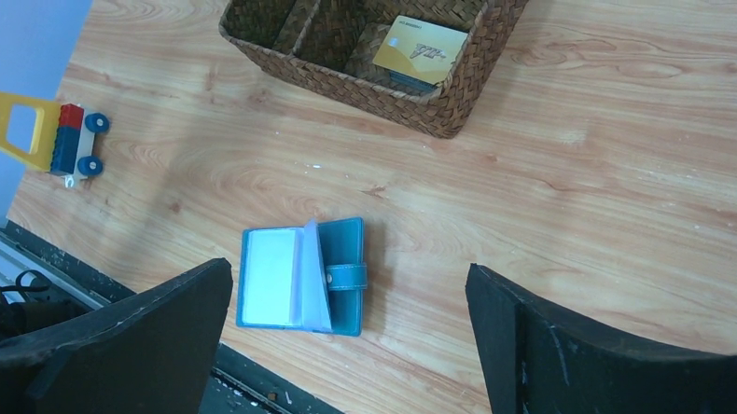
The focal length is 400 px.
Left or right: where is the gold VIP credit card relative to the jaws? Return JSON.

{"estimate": "right"}

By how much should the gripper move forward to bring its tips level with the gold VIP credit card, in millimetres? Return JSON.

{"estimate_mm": 280}

